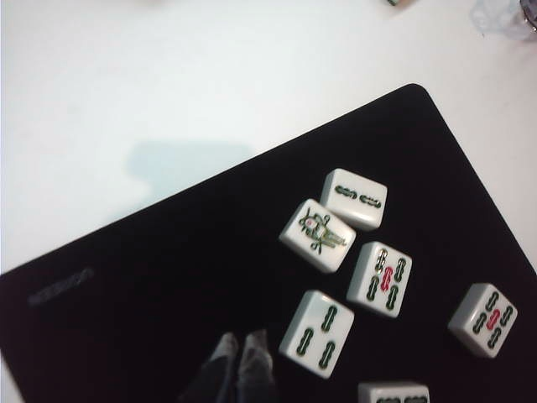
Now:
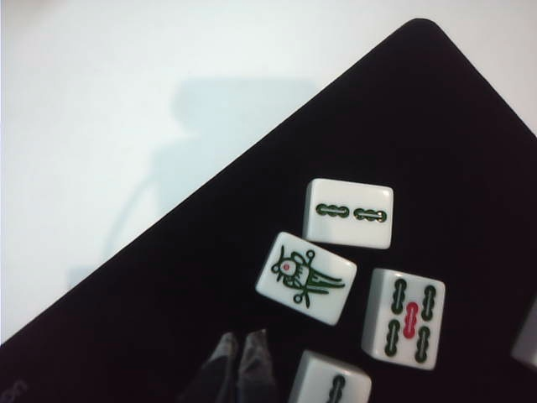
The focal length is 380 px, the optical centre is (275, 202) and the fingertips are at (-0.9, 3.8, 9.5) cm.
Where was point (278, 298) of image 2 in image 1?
[300, 243]
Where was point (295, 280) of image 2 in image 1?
[314, 233]
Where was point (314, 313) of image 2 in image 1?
[322, 259]
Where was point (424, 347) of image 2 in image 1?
[393, 299]
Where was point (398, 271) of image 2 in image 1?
[383, 243]
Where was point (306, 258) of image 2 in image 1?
[324, 220]
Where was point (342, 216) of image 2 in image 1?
[352, 197]
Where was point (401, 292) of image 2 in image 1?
[383, 258]
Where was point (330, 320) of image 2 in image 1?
[332, 267]
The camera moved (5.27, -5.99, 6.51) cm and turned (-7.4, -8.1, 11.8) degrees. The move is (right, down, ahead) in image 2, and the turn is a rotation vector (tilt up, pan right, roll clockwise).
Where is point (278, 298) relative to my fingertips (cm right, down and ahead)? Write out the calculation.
Same point in image 1: (300, 243)
Lens distortion: small
Without the rotation = (300, 243) rotated by (7.4, 8.1, -11.8) degrees = (357, 183)
Disparity in y = 183 - 298 = -115 px
Pixels from centre = 183 - 202 = -19 px
Depth = (focal length * move down - pixels from centre * move ahead) / disparity = (380 * (-5.99) - (-19) * 6.51) / (-115) = (-2276.2 - (-123.69)) / (-115) = -2152.51 / (-115) = 18.7 cm
Right of the camera = (x - centre x) * depth / focal length = (278 - 275) * 18.7 / 380 = 0.1 cm
Down from the camera = (y - centre y) * depth / focal length = (298 - 202) * 18.7 / 380 = 4.7 cm
From the fingertips = (right, down, depth) - fingertips = (0.1, 4.7, 18.7) - (-0.9, 3.8, 9.5) = (1.0, 0.9, 9.2) cm
Between the fingers? no
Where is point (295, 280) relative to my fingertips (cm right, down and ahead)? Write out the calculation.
Same point in image 1: (314, 233)
Lens distortion: small
Without the rotation = (314, 233) rotated by (7.4, 8.1, -11.8) degrees = (370, 170)
Disparity in y = 170 - 280 = -110 px
Pixels from centre = 170 - 202 = -32 px
Depth = (focal length * move down - pixels from centre * move ahead) / disparity = (380 * (-5.99) - (-32) * 6.51) / (-110) = (-2276.2 - (-208.32)) / (-110) = -2067.88 / (-110) = 18.8 cm
Right of the camera = (x - centre x) * depth / focal length = (295 - 275) * 18.8 / 380 = 1.0 cm
Down from the camera = (y - centre y) * depth / focal length = (280 - 202) * 18.8 / 380 = 3.9 cm
From the fingertips = (right, down, depth) - fingertips = (1.0, 3.9, 18.8) - (-0.9, 3.8, 9.5) = (1.9, 0.1, 9.3) cm
Between the fingers? no
